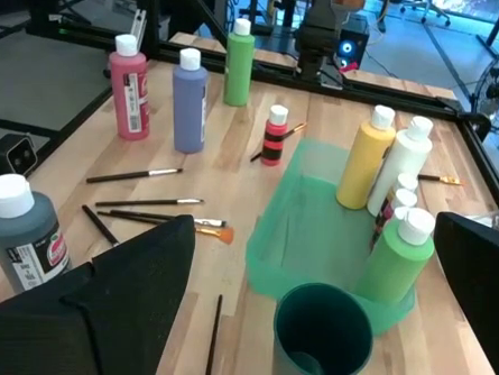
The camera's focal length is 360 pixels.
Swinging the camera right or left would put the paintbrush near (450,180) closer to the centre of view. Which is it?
right
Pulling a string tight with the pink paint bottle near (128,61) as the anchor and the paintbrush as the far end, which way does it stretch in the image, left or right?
right
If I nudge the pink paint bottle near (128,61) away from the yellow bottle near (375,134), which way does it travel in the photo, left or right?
left
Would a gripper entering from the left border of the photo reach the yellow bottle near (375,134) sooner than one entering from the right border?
no
